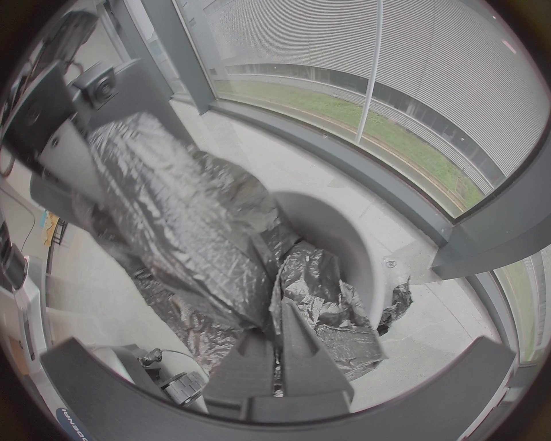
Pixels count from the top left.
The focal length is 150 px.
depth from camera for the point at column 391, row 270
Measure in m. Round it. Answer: 0.27
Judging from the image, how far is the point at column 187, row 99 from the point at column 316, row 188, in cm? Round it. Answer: 165
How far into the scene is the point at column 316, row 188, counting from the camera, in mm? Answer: 460
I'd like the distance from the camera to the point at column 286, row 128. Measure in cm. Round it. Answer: 54
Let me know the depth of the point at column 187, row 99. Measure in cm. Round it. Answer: 110
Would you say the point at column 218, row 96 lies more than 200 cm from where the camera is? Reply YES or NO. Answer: NO
